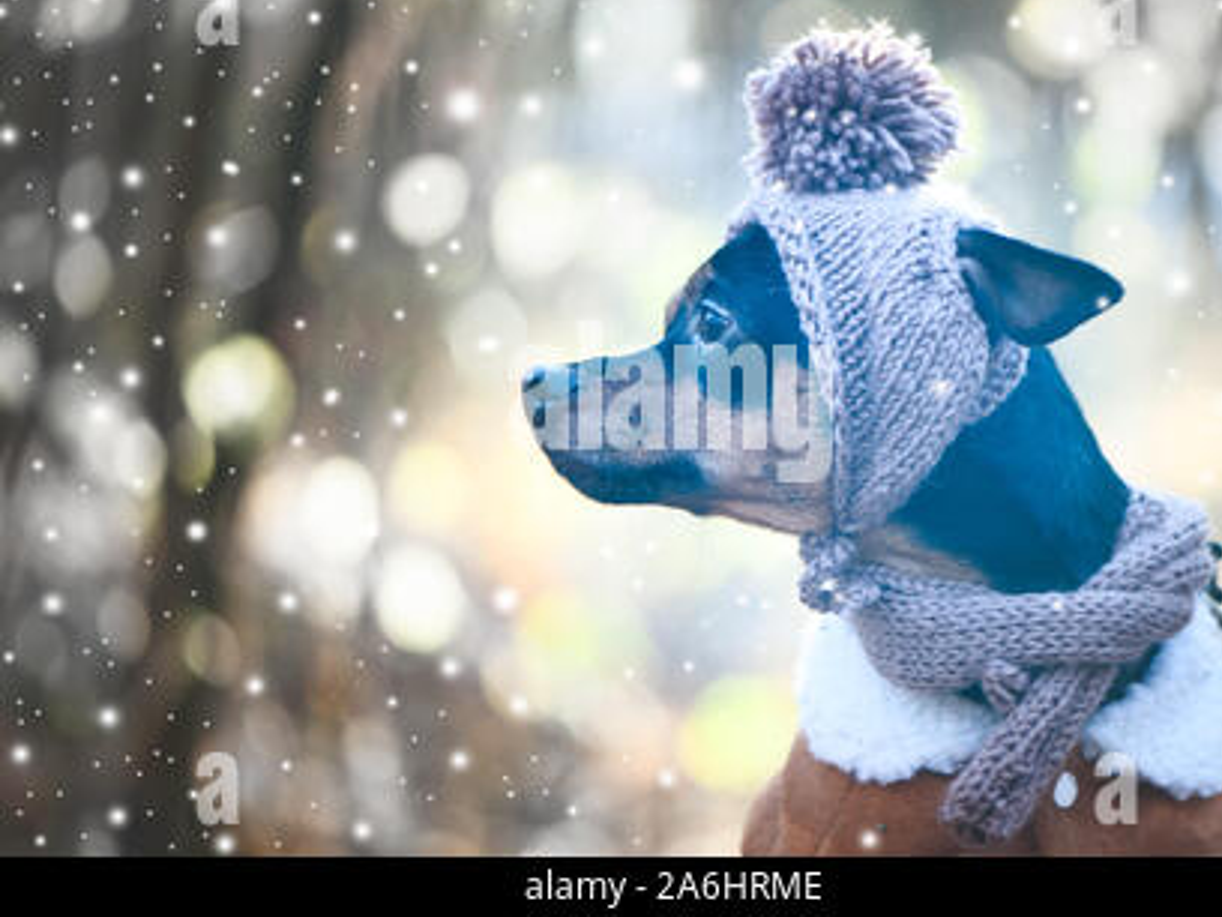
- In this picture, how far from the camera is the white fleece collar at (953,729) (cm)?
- 60.9 centimetres.
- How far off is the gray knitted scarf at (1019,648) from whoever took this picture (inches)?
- 23.1 inches.
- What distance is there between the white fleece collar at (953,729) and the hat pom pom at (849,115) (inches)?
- 8.3 inches.
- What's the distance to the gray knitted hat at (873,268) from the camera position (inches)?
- 23.2 inches.
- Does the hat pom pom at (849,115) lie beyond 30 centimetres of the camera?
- Yep.
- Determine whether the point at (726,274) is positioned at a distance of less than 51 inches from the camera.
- Yep.
